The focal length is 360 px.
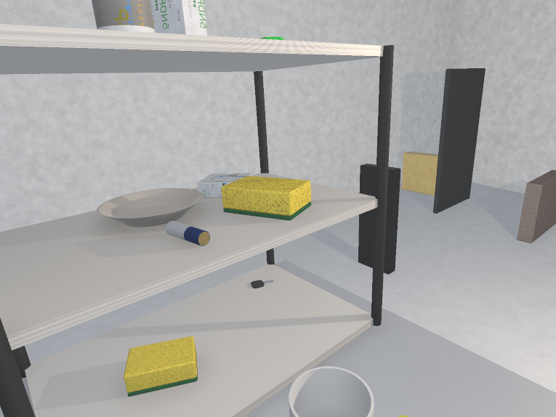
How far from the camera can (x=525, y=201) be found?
2.261m

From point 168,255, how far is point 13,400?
0.583 ft

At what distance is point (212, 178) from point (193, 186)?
227.5cm

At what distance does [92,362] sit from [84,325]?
4.439 ft

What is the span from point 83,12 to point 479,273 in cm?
280.5

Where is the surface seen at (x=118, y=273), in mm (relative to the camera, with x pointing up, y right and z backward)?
(-66, -162, -370)

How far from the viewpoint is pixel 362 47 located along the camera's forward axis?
46.8 centimetres

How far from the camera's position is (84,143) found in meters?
2.439

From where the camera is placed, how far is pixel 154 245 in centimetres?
43.3

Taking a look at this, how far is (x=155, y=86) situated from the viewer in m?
2.541

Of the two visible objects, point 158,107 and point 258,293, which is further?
point 158,107

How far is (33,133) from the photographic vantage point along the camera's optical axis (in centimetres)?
230.0

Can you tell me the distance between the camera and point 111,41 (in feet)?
0.932

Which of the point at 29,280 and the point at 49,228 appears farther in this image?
the point at 49,228

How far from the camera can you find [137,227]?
50.0 cm

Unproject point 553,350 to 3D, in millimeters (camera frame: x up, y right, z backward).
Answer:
(-553, 1072, -1386)

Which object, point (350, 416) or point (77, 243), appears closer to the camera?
point (350, 416)
